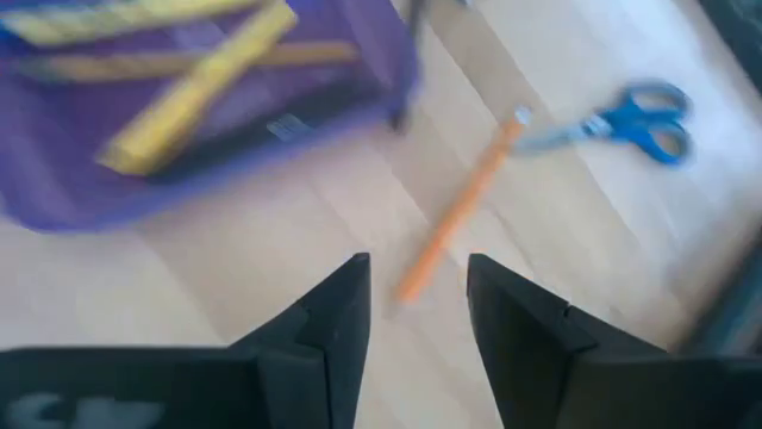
The blue-handled scissors is positioned to the gripper's right.
In the gripper's forward direction, the gap from the tips to the blue-handled scissors measures 24 centimeters.
To point straight at the blue-handled scissors, the robot's hand shifts in its camera picture up.
